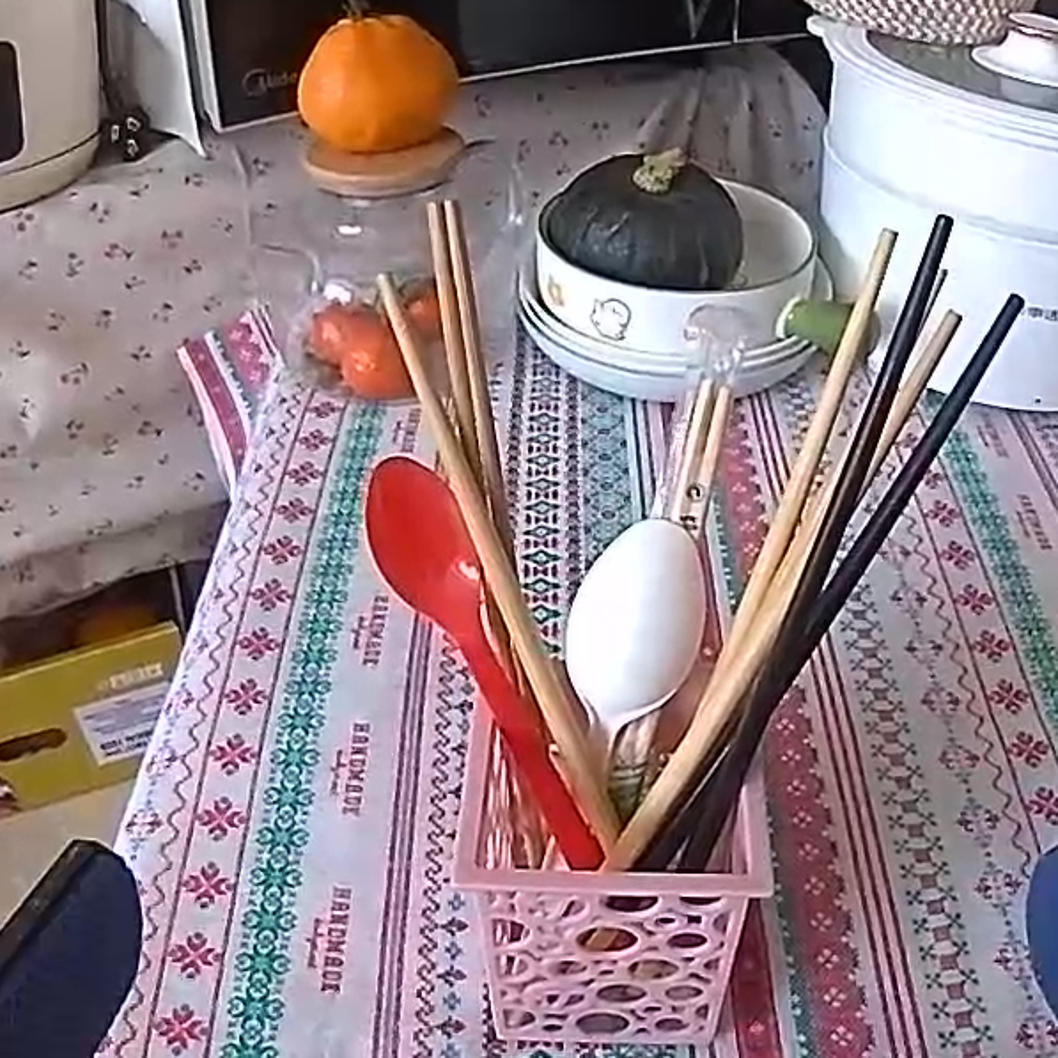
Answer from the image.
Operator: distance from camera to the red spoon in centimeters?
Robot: 28.2
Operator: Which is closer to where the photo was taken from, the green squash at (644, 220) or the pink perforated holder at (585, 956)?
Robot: pink perforated holder
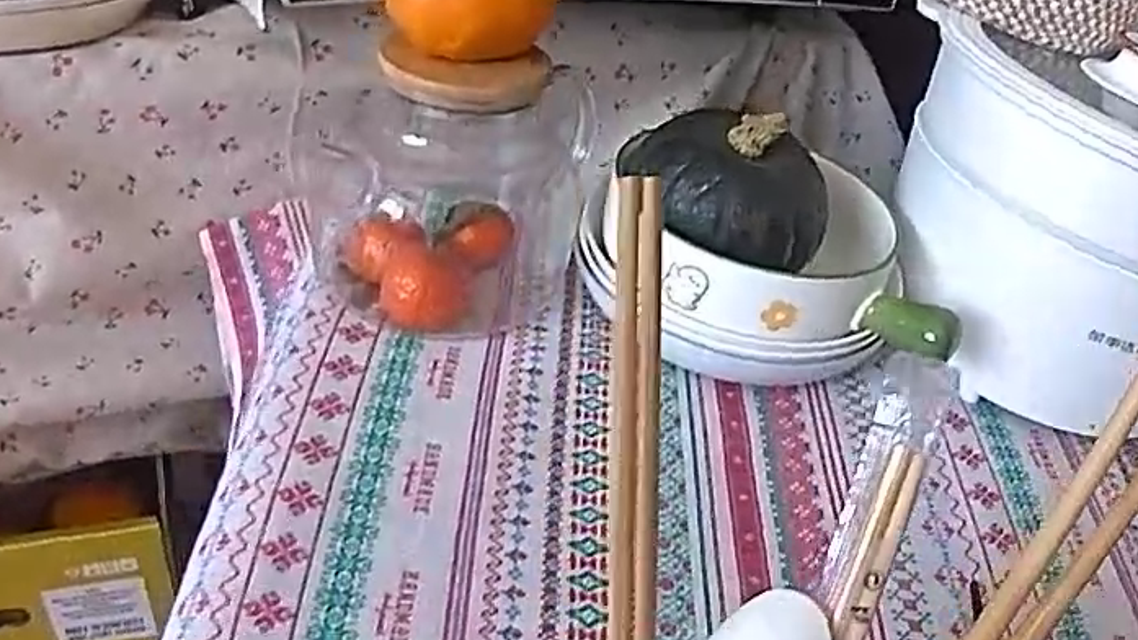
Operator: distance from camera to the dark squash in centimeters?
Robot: 46.5
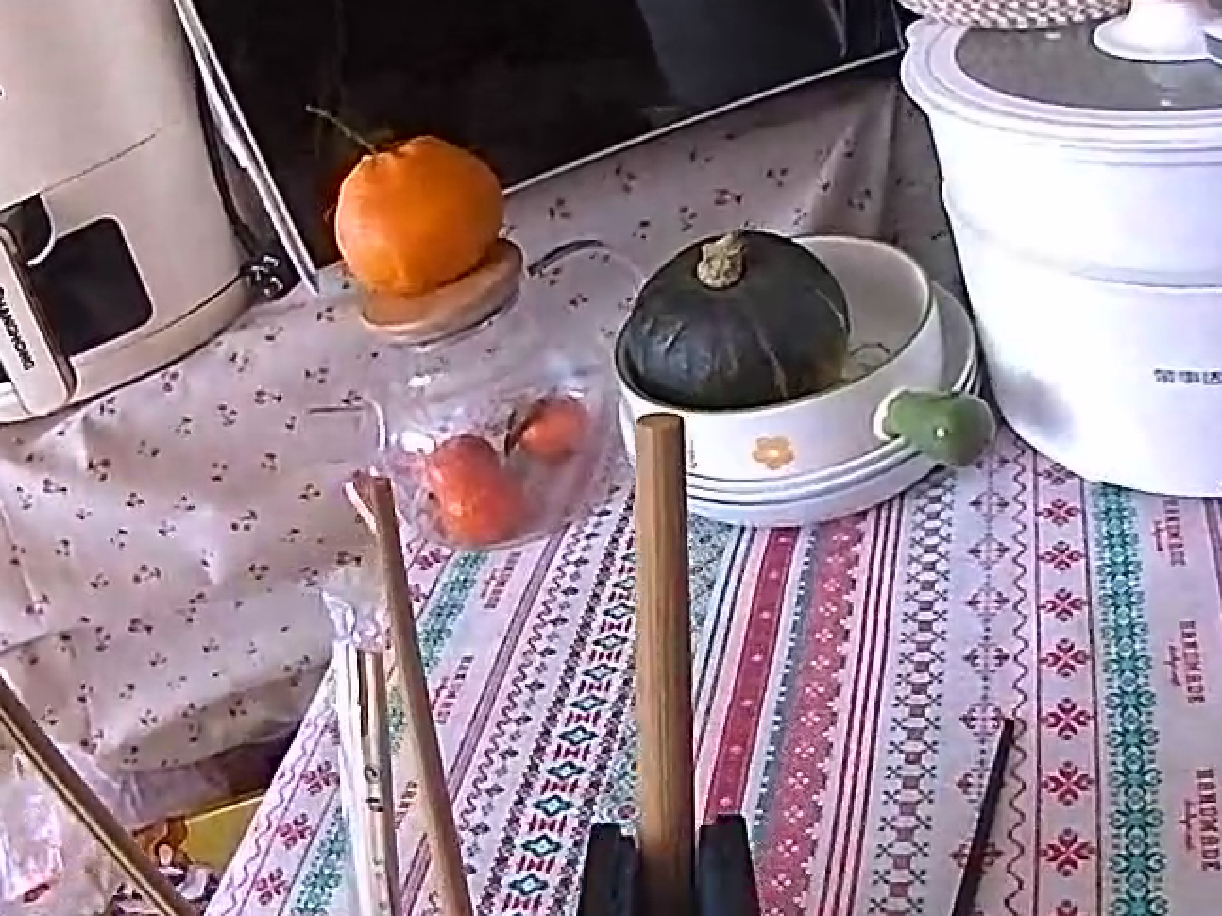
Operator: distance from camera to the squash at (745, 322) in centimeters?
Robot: 49.3
